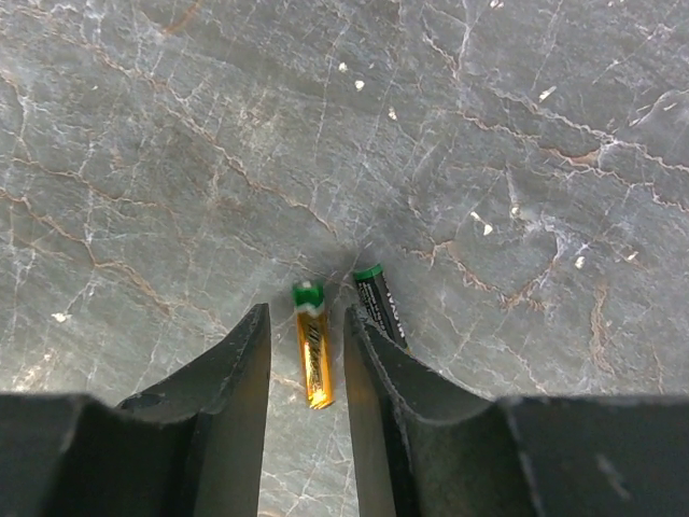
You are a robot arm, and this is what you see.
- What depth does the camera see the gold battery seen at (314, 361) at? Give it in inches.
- 6.2 in
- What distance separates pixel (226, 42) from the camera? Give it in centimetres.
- 14.1 cm
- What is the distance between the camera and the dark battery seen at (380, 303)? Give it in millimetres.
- 149 mm
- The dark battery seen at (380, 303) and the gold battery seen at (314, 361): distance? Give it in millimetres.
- 31 mm
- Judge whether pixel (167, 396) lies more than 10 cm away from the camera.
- no
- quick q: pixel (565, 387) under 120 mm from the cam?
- no
